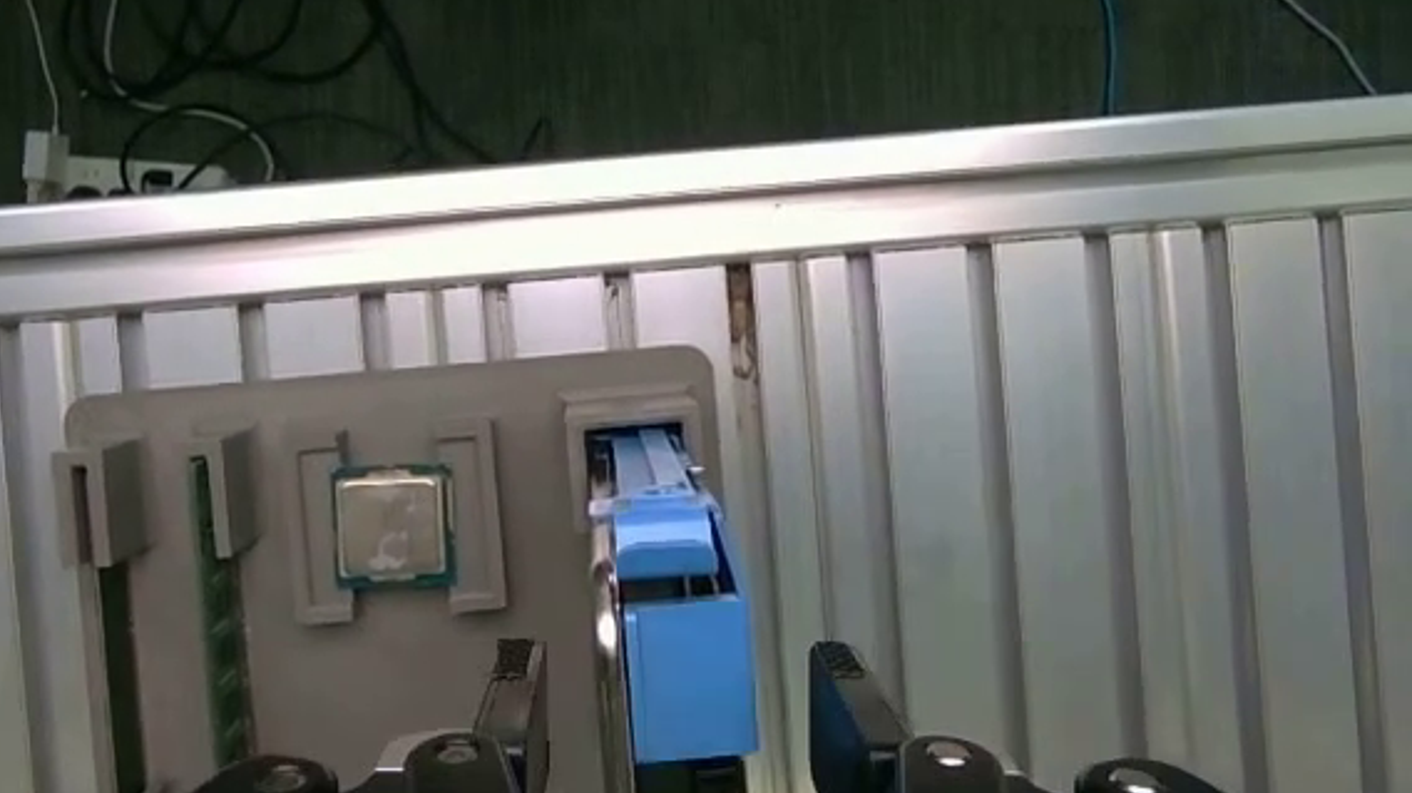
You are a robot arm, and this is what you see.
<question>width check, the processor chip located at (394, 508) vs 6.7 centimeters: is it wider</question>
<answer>no</answer>
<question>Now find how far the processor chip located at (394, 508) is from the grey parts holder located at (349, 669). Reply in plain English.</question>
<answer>The distance is about 5.7 centimeters.</answer>
